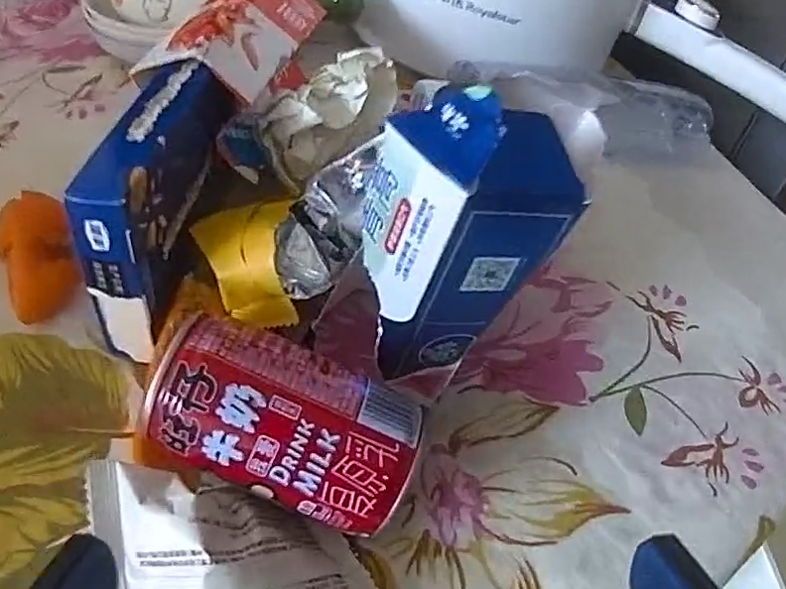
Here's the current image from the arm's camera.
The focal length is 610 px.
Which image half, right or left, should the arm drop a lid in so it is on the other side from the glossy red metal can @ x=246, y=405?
Right.
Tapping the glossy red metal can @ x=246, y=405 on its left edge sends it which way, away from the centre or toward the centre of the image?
Toward the centre.
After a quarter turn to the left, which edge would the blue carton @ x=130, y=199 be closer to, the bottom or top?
Bottom.
